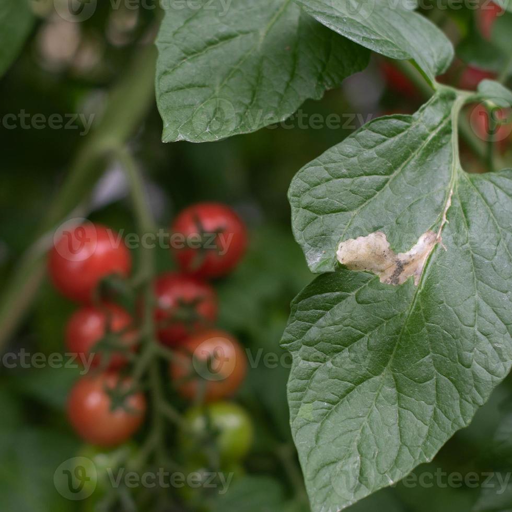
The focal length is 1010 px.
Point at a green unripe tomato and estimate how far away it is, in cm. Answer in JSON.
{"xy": [219, 430], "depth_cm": 33.0}
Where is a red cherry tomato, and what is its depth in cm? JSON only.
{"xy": [86, 259], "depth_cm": 35.3}
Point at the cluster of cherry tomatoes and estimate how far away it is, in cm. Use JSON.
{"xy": [173, 320], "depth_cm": 34.3}
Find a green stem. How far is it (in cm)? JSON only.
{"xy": [31, 262], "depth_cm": 38.9}
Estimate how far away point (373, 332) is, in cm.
25.1
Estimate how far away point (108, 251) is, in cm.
35.8
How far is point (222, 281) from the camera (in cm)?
38.4
